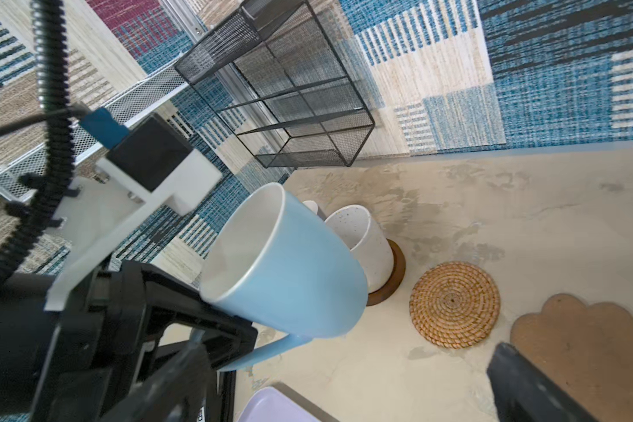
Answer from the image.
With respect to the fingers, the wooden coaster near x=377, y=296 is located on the right.
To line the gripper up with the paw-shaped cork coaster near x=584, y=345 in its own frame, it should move 22 cm right and 15 cm down.
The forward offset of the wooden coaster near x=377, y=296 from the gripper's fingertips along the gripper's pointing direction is 25 cm.
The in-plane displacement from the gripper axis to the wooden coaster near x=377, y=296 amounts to 5 cm right and 22 cm down.
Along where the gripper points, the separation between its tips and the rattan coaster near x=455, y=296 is 21 cm.
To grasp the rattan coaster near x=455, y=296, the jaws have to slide right.
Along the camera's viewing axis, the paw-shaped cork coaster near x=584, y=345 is 27 cm out.
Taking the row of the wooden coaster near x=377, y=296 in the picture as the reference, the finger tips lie below it.
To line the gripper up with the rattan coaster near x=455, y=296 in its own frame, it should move 14 cm right and 18 cm down.
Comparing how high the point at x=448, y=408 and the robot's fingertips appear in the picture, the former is lower.
